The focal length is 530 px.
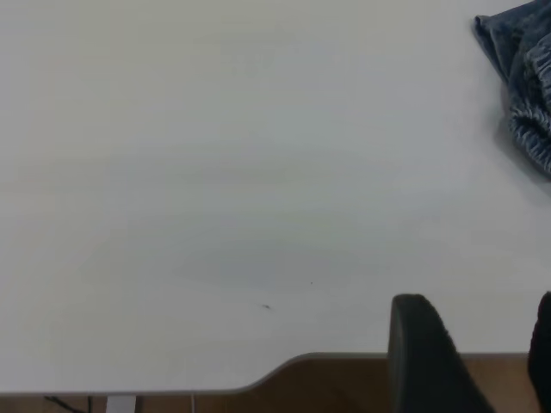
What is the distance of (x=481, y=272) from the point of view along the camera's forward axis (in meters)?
0.394

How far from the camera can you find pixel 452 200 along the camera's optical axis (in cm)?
41.0

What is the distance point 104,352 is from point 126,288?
0.150 feet

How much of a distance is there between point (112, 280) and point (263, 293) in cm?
10.9

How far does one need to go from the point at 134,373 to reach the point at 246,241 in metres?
0.119

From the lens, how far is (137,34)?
451mm

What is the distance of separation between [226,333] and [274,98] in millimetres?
192

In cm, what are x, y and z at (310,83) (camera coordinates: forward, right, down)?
(43.9, 2.4, -10.7)

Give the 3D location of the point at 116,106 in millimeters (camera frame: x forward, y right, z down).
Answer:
(427, -133, -86)

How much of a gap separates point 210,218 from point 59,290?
0.386ft

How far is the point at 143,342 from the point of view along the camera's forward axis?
1.199ft

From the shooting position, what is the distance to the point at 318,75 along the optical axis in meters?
0.442

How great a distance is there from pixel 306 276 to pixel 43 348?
0.615ft

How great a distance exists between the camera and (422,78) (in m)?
0.440

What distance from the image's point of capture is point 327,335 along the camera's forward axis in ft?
1.232

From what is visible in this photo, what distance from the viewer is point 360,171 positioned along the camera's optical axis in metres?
0.415

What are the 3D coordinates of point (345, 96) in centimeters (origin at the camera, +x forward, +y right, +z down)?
(43.6, 5.3, -9.6)

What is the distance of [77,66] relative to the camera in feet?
1.443
